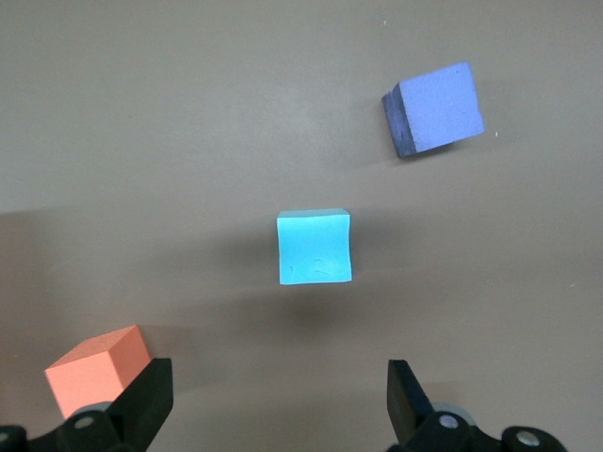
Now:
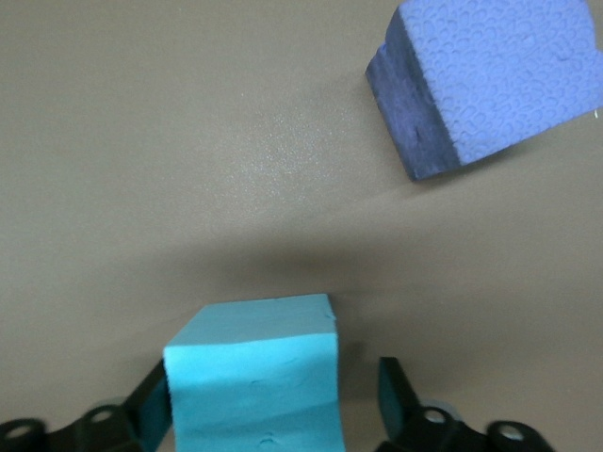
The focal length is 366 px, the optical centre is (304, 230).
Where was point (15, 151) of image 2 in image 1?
[196, 117]
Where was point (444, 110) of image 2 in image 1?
[412, 128]
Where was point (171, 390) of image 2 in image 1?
[279, 236]
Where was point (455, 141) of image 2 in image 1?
[415, 142]
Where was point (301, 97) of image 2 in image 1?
[348, 107]
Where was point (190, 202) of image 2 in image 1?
[283, 155]
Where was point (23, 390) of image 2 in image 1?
[185, 241]
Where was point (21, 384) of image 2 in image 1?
[184, 238]
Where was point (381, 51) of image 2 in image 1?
[390, 93]
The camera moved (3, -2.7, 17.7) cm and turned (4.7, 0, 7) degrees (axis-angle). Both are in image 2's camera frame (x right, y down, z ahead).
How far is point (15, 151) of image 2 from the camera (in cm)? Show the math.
Match in image 1: (196, 117)
Lens distortion: small
Without the rotation = (196, 117) rotated by (-4.7, 0, -7) degrees = (187, 163)
Disparity in x = 187 - 15 = 172 px
Pixels from centre = 187 - 304 = -117 px
Depth = (focal length * move right - pixels from centre * move ahead) / disparity = (366 * 3 - (-117) * 17.7) / 172 = (1098 - (-2070.9)) / 172 = 3168.9 / 172 = 18.4 cm
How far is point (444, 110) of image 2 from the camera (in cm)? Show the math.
Match in image 1: (412, 128)
Lens distortion: small
Without the rotation = (412, 128) rotated by (-4.7, 0, -7) degrees = (399, 148)
Disparity in x = 399 - 444 = -45 px
Pixels from centre = 399 - 304 = 95 px
Depth = (focal length * move right - pixels from centre * move ahead) / disparity = (366 * 3 - 95 * 17.7) / (-45) = (1098 - 1681.5) / (-45) = -583.5 / (-45) = 13.0 cm
